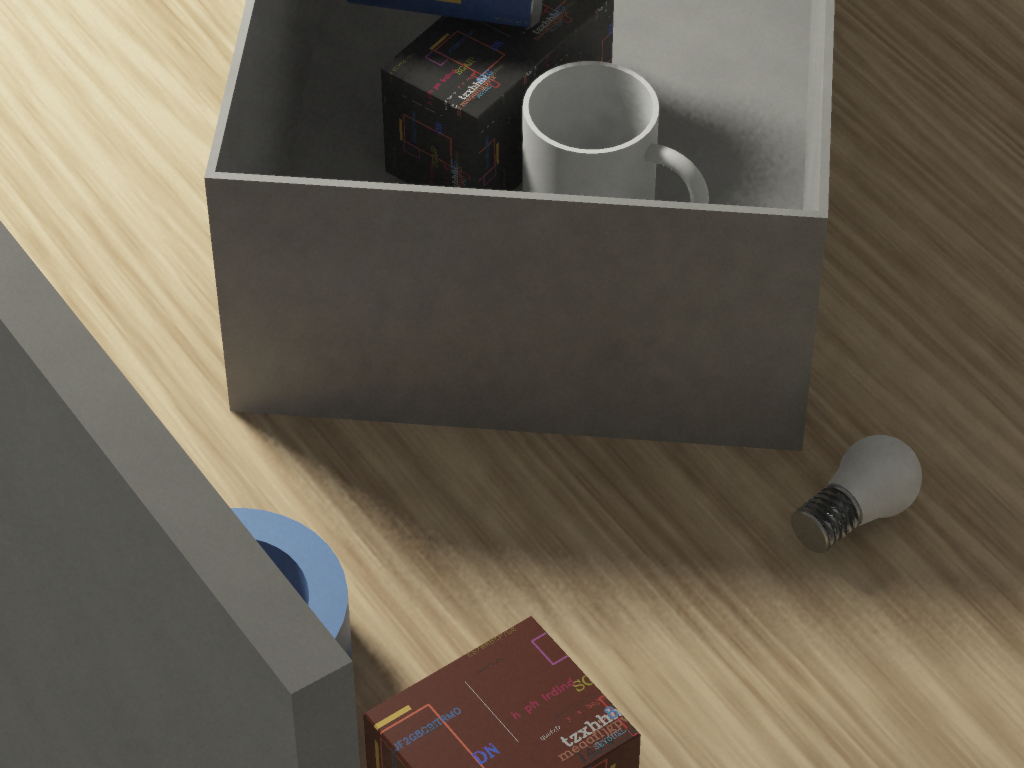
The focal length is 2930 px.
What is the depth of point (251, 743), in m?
0.86
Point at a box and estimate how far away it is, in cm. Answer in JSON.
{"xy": [479, 92], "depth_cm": 158.1}
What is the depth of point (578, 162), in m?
1.55
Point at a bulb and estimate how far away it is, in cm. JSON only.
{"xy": [860, 492], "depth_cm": 145.6}
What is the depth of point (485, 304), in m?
1.46
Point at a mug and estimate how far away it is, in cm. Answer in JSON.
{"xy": [593, 122], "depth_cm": 162.3}
